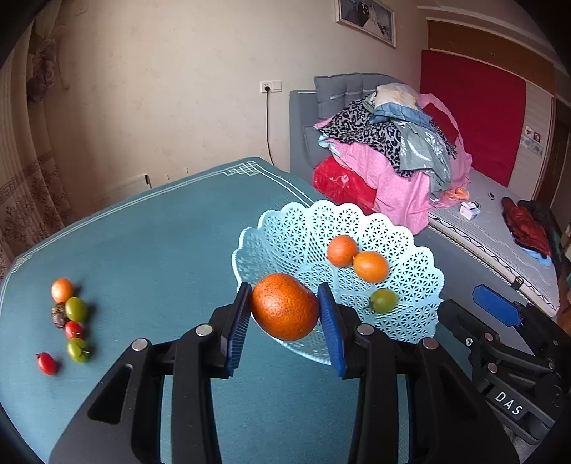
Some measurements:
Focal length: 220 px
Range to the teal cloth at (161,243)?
30.0 cm.
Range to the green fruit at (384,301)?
19.9 cm.
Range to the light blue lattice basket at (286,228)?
26.9 cm.
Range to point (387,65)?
178.3 cm.
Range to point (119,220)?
34.8 cm.
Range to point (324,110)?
146.3 cm.
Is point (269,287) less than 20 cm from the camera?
Yep.
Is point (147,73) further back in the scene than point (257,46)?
Nope.
